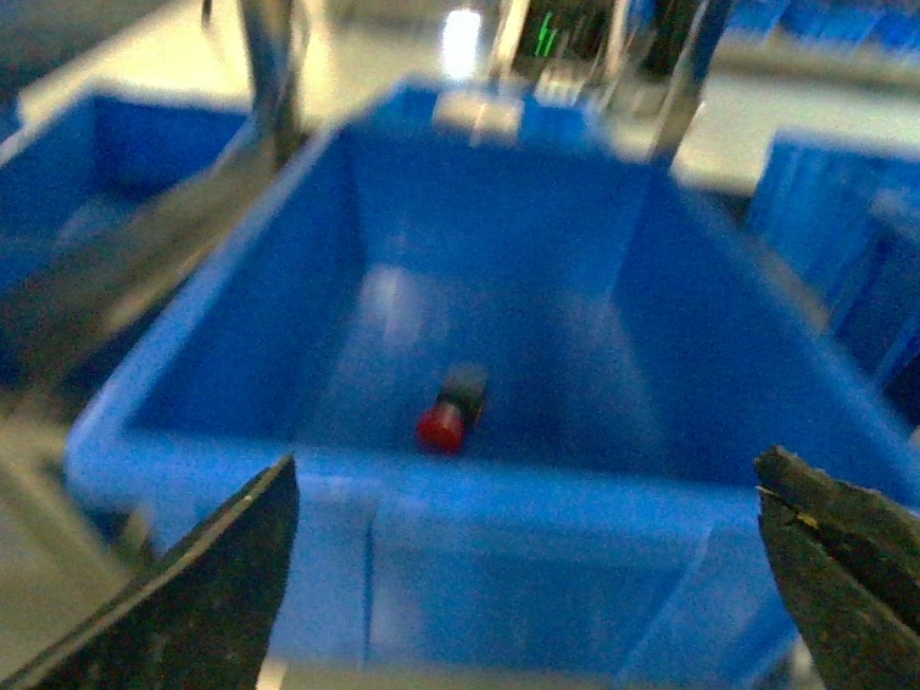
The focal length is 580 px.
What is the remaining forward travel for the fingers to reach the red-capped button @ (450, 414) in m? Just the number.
0.289
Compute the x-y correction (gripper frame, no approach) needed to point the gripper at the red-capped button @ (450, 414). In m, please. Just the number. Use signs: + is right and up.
(-0.024, -0.196)
